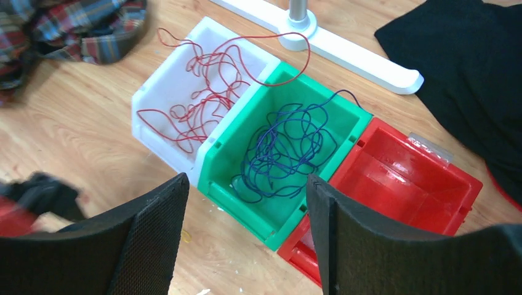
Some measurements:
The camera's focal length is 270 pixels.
Question: what's the forward distance to the red tray located at column 392, row 175 from the fingertips along the approach axis
Answer: Approximately 10.6 centimetres

Question: Operator check: the green tray located at column 271, row 227 left or right of TCP?
Answer: Right

Question: Tell me the distance from the viewpoint to the green tray located at column 271, row 227.
Answer: Approximately 29.3 centimetres

Question: What is the Euclidean distance from the gripper fingertips to the black garment located at column 453, row 40?
Answer: Approximately 35.2 centimetres

Question: How far left or right of the fingertips is the white bin located at column 167, row 88?
Answer: Left 11.3 centimetres

Question: Estimate how much forward motion is left before the fingertips draw even with the white bin located at column 167, row 88.
Answer: Approximately 19.8 centimetres

Question: Horizontal alignment with the red tray located at column 392, row 175 requires moving which way, left or right?
Answer: Right

